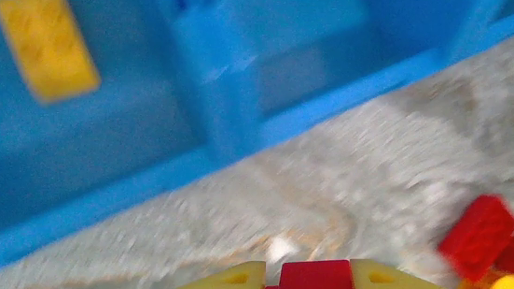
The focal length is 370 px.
the red lego at (479, 237) estimated length: 6 cm.
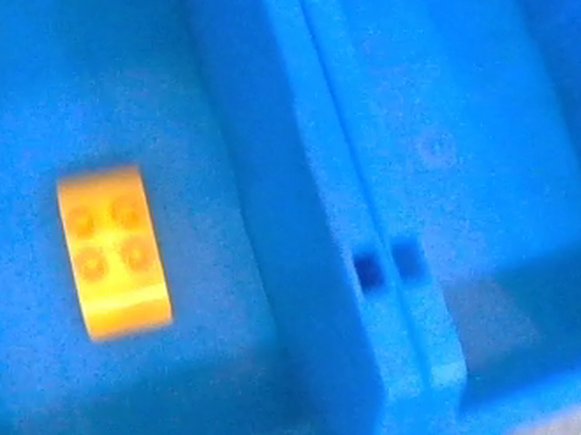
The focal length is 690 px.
the smooth yellow-orange brick at (104, 213) estimated length: 6 cm.
